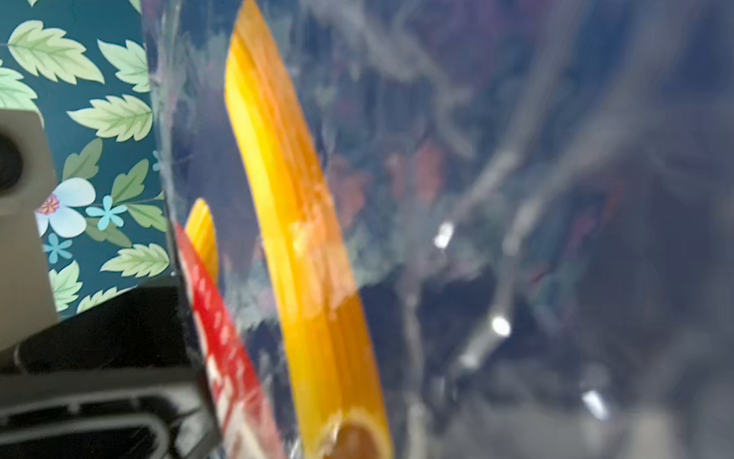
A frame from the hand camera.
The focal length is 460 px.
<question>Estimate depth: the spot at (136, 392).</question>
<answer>98 millimeters.</answer>
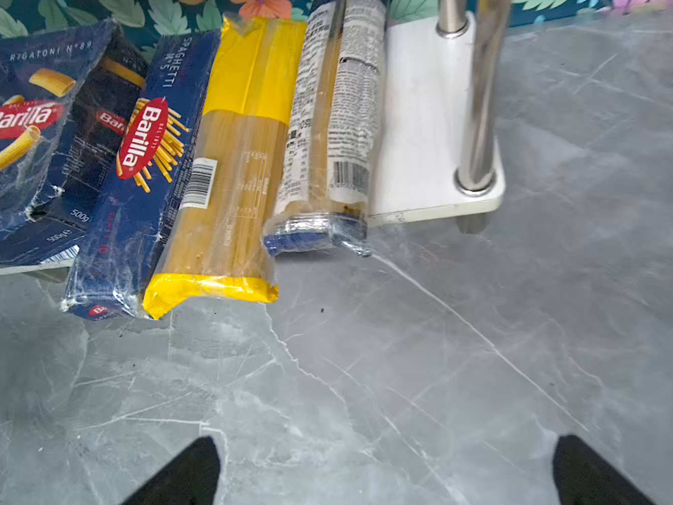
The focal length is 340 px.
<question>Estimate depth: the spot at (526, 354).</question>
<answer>240 millimeters.</answer>
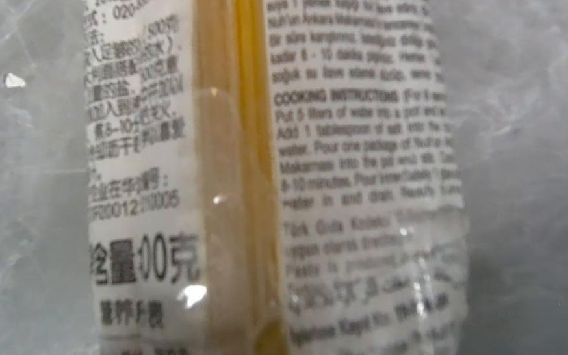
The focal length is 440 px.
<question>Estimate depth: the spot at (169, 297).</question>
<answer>75 millimeters.</answer>
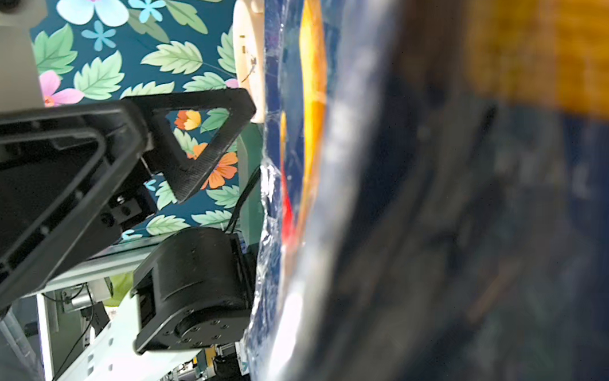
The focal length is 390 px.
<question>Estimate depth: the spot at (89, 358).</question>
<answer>376 millimeters.</answer>
